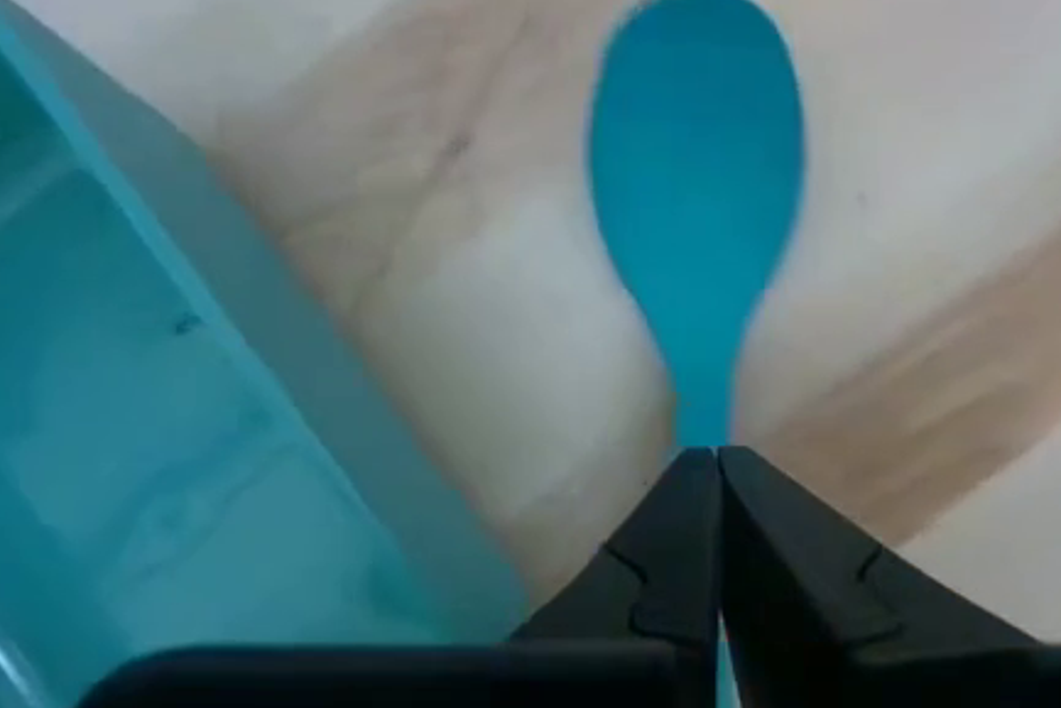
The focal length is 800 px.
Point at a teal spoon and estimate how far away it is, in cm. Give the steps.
Pixel: (697, 167)
Opposite edges: (596, 218), (797, 218)
Apparent size = 797 - 596 = 201 px
True size ≈ 3.5 cm
Depth = focal length * true size / apparent size = 800 * 3.5 / 201 = 13.9 cm
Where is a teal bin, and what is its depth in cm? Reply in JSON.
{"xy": [84, 388], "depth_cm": 13.7}
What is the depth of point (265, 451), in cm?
13.7
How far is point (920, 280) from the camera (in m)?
0.138
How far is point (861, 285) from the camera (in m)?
0.138
